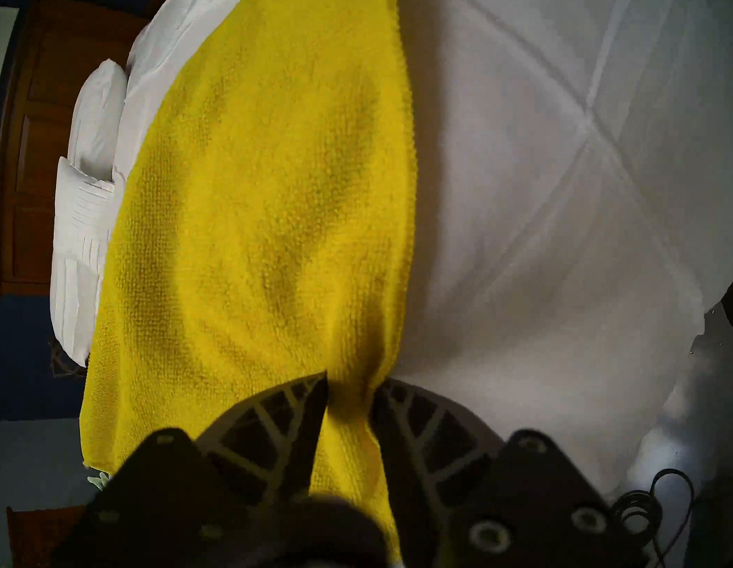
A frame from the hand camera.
The distance between the camera and pixel (435, 416) comes out to 89mm.
Weighing pixel (632, 86) against pixel (150, 185) for camera distance, the nearer is pixel (632, 86).
Looking through the camera, pixel (31, 149) is about 1326mm away.
